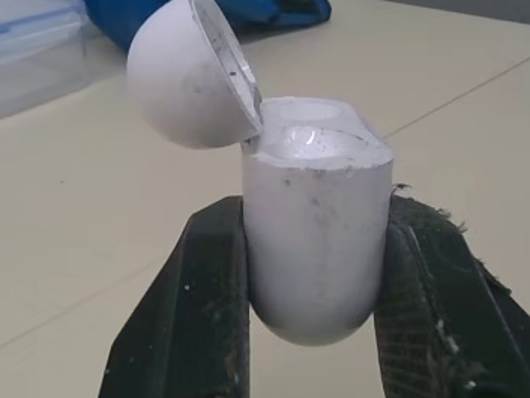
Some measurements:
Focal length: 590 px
If you cut the picture in two and binned the half without the lid located at (180, 71), which half, left or right, did you bin?
Answer: right
Hit the lid located at (180, 71) sideways toward the farthest side edge of the frame. Which way is that, right or left?
Answer: right
